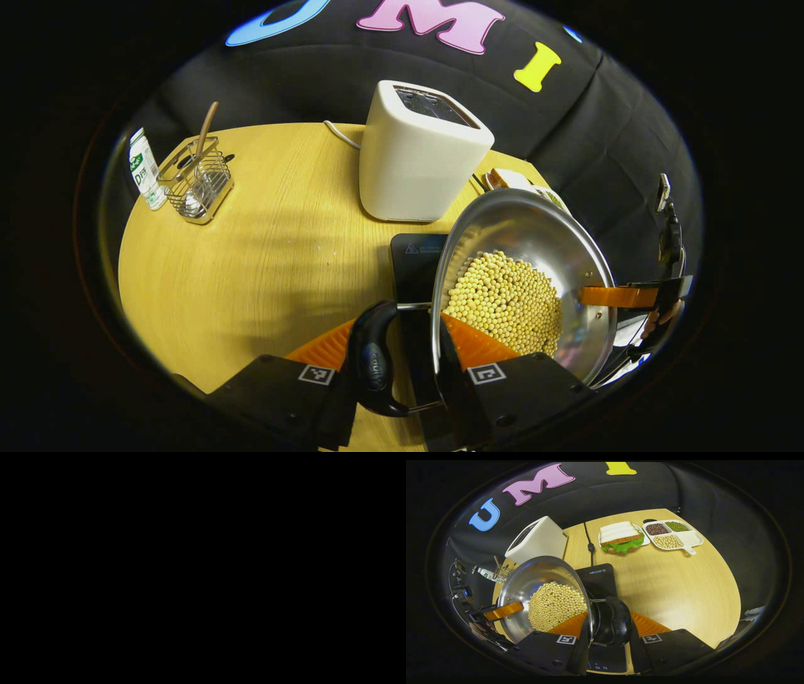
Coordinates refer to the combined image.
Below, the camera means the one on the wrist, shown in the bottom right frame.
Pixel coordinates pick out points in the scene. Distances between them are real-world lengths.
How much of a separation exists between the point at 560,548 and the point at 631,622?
30.9cm

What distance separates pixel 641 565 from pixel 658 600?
0.10m

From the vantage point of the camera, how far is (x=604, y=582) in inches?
7.64

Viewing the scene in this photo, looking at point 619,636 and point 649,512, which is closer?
point 619,636

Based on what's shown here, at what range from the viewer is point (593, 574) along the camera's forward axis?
0.698 ft

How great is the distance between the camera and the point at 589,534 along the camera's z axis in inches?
13.19

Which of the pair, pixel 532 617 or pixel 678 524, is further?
pixel 678 524

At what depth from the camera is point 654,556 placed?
0.735 feet

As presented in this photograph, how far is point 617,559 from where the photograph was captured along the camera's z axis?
0.25 metres

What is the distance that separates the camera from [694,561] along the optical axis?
182mm

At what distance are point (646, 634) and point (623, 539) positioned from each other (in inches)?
8.64

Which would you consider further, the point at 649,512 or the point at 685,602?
the point at 649,512

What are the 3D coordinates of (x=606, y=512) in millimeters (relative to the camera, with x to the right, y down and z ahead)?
(5, -381, 502)

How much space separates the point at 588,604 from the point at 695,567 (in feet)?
0.82

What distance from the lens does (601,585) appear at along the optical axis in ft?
0.63

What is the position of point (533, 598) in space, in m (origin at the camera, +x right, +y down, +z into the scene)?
(-0.178, 0.069, 0.203)

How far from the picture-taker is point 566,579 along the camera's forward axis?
0.20 metres

